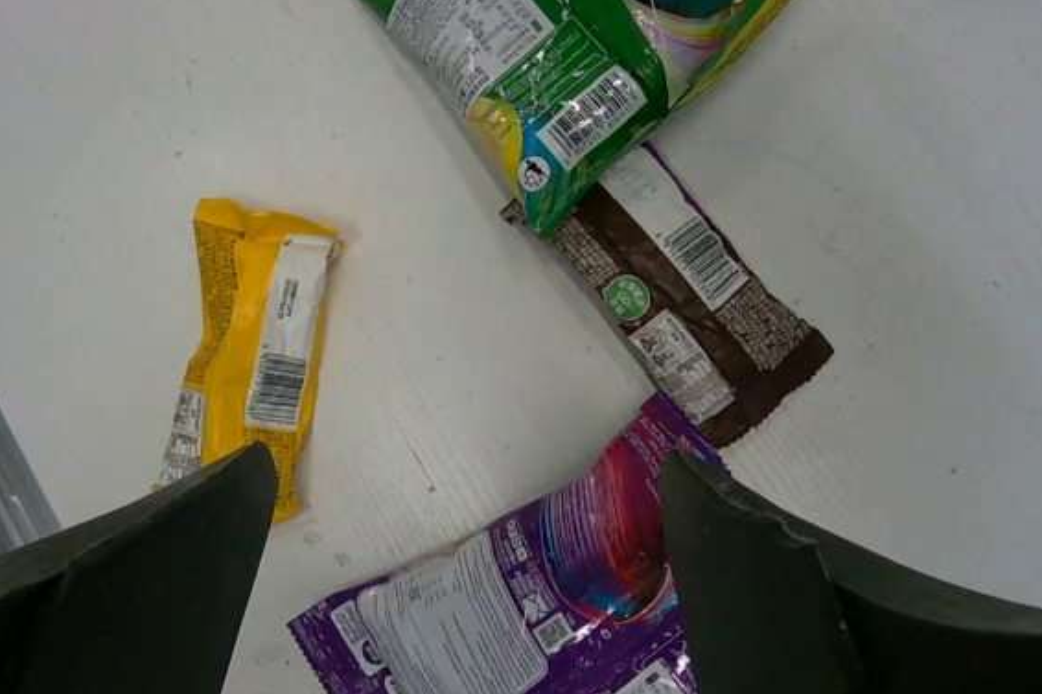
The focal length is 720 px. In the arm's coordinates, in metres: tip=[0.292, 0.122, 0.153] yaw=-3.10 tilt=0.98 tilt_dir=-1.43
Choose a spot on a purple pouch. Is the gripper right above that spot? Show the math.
Purple pouch: at (505, 674)
Where the gripper would land: (527, 457)
Gap right in the image ≈ -0.004 m
Gap up in the image ≈ -0.074 m
Image right, in the arm's axes = (cos(yaw), sin(yaw)) = (cos(-3.10), sin(-3.10)) = (-0.999, -0.042)
Image up, in the arm's axes = (-sin(yaw), cos(yaw)) = (0.042, -0.999)
Move = gap right × image right + gap up × image up = -0.004 × (-0.999, -0.042) + (-0.074) × (0.042, -0.999) = (0.001, 0.074) m
Target = tip + move = (0.292, 0.122) + (0.001, 0.074) = (0.293, 0.196) m
Distance to move = √(0.001² + 0.074²) = 0.074 m
Lined up (within 0.02 m)? 0.074 ≥ 0.02, so no
